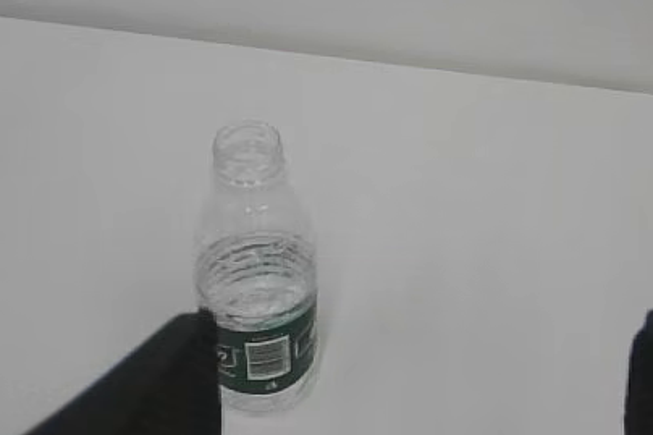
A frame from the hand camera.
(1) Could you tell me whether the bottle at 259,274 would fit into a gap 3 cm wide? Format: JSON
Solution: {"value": false}
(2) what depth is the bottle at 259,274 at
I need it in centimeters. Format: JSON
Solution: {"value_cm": 36.9}
